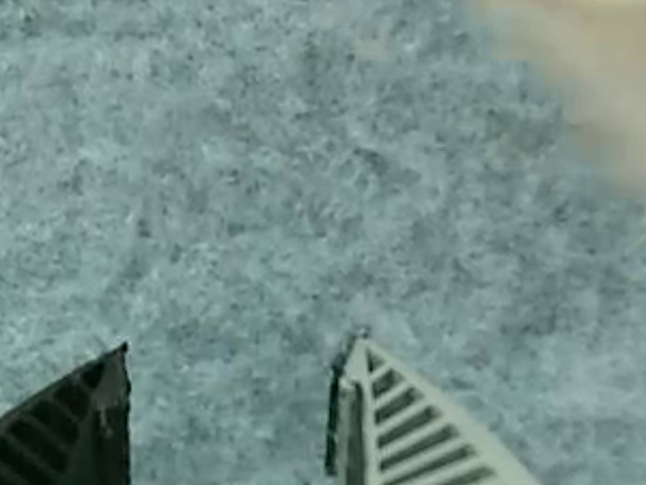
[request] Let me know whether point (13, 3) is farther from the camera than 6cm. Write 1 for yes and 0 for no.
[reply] 1
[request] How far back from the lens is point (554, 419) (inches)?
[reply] 5.0in, roughly.
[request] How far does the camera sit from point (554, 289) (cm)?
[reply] The camera is 12.8cm from point (554, 289).
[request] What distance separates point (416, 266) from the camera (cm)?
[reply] I'd estimate 12.8cm.
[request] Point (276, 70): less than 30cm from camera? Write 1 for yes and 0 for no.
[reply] 1
